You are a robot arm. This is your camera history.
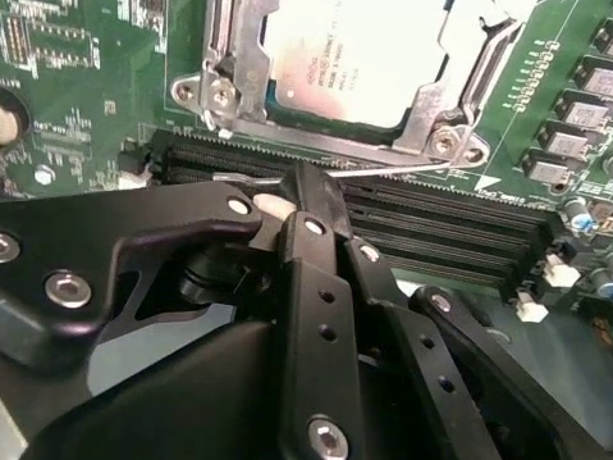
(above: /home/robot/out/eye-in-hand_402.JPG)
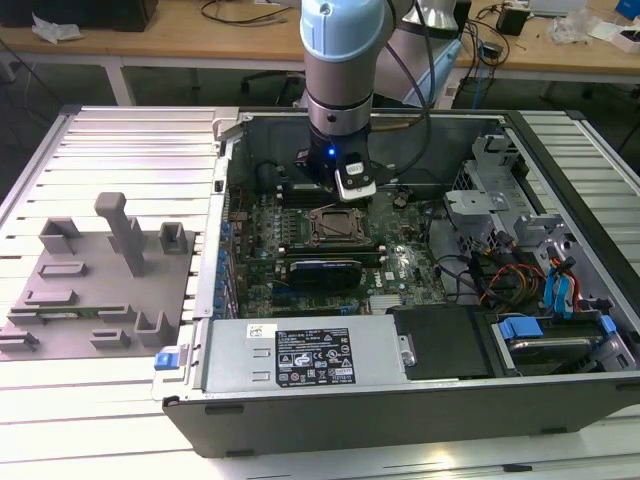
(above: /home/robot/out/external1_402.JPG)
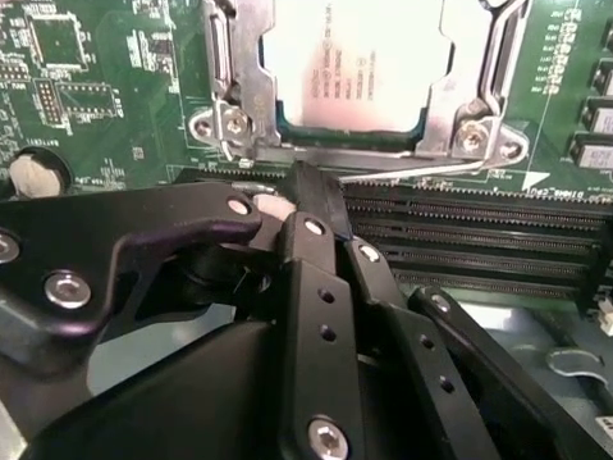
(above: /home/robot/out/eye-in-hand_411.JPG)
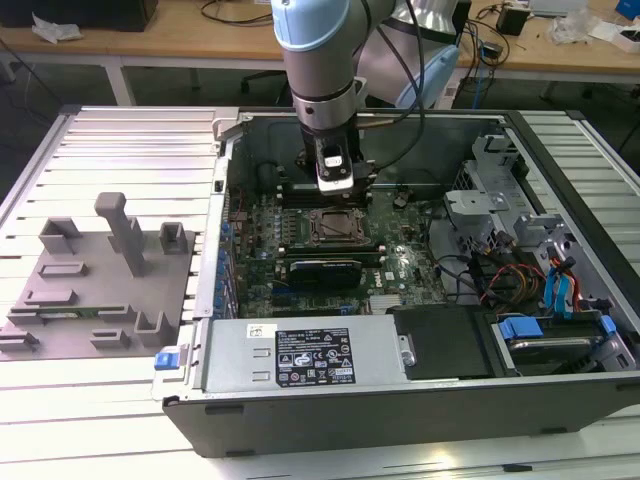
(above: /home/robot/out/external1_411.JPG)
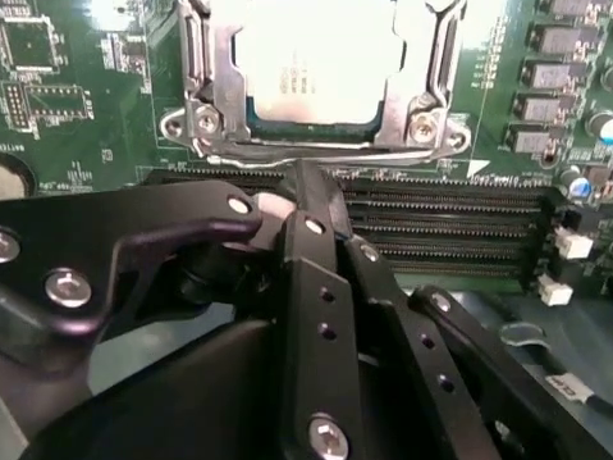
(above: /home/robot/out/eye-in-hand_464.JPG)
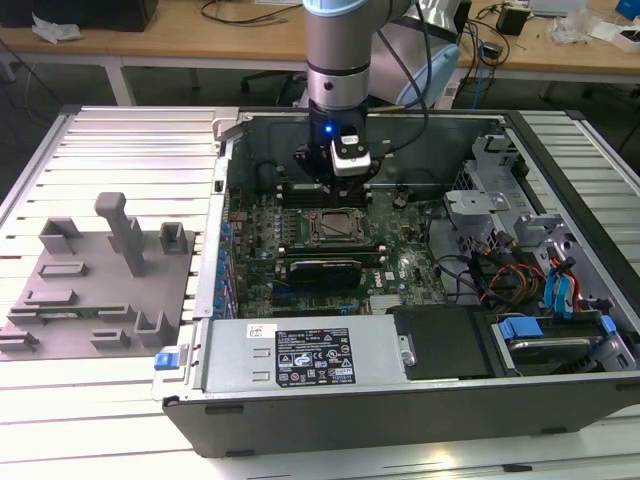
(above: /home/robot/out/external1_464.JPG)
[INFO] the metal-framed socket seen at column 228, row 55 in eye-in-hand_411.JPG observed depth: 5.6 inches
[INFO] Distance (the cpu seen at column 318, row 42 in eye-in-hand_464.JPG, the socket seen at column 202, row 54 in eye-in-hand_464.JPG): 1.4 inches
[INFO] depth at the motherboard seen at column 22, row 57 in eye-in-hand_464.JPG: 6.3 inches
